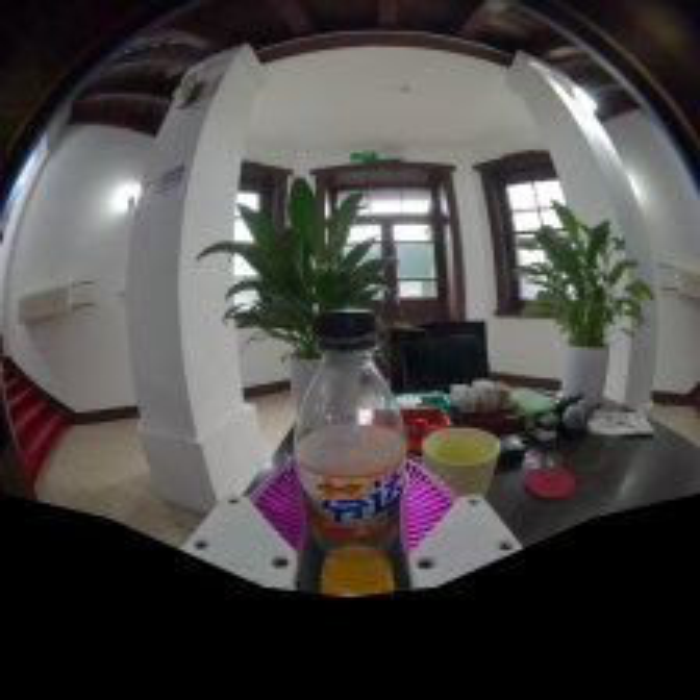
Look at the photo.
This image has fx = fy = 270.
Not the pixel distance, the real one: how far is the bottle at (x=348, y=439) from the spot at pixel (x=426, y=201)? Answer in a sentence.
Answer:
The estimated distance from the spot at pixel (x=426, y=201) to the bottle at (x=348, y=439) is 12.6 feet.
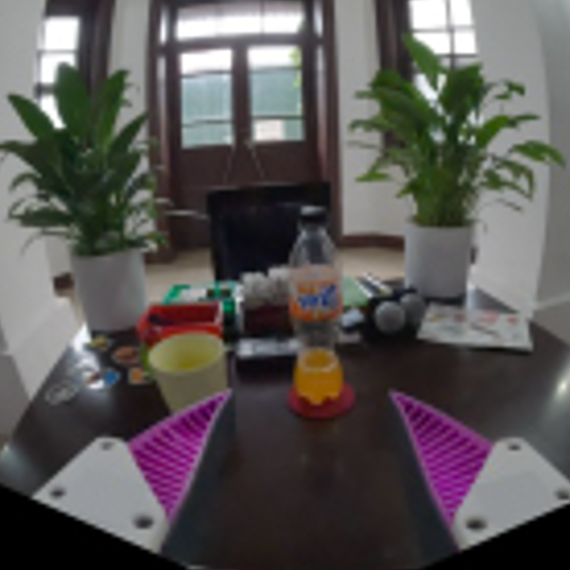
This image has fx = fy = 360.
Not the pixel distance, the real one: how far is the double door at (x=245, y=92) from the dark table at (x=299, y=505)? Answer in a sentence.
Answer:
The estimated distance from the dark table at (x=299, y=505) to the double door at (x=245, y=92) is 11.6 feet.
